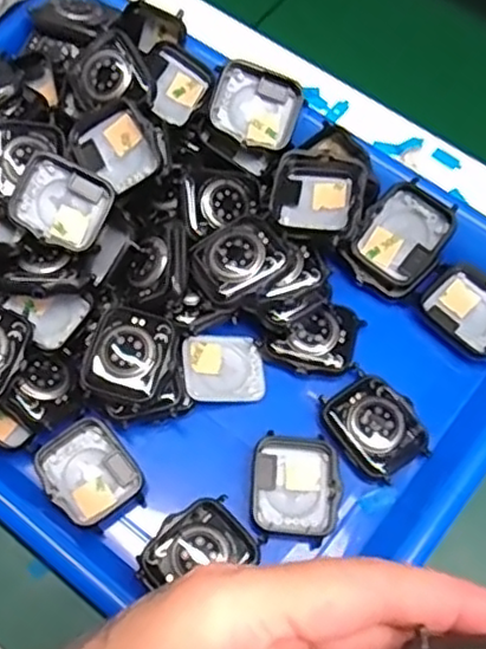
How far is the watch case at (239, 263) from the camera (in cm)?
31.7
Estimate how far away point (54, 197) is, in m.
0.325
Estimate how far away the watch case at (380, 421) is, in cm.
31.8
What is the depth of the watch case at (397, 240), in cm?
34.0
